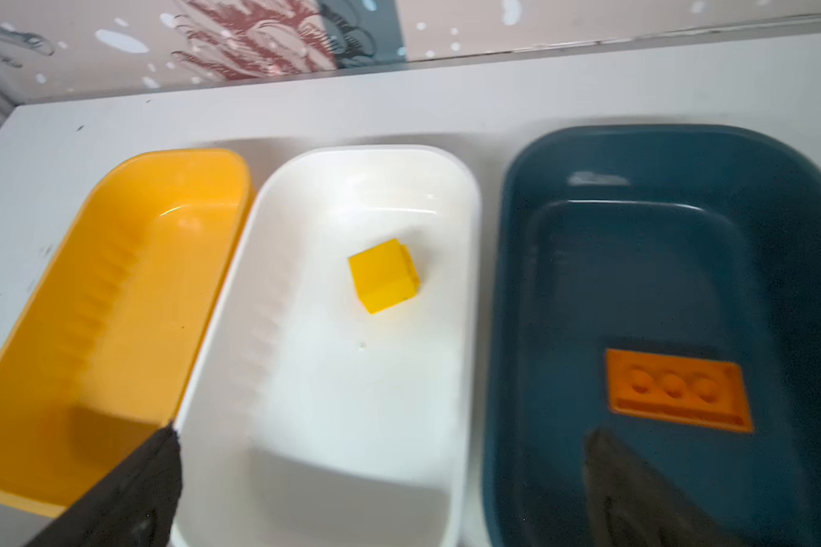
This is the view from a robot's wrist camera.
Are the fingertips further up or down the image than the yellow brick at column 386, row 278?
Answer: Down.
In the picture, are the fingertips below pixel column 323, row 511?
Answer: No.
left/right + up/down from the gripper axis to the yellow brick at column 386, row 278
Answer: 0.2 cm to the right, 7.3 cm down.
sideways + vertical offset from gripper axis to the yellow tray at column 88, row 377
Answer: 24.5 cm to the left, 17.4 cm down.
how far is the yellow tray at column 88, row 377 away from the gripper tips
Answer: ~35.1 cm.
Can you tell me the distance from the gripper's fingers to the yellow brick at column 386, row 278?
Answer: ~18.5 cm.
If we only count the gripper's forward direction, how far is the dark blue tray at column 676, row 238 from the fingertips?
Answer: ~17.7 cm.
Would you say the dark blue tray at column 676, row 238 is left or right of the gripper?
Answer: Right.
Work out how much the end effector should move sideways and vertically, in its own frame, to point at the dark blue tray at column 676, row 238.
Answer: 19.6 cm to the right, 4.7 cm down.
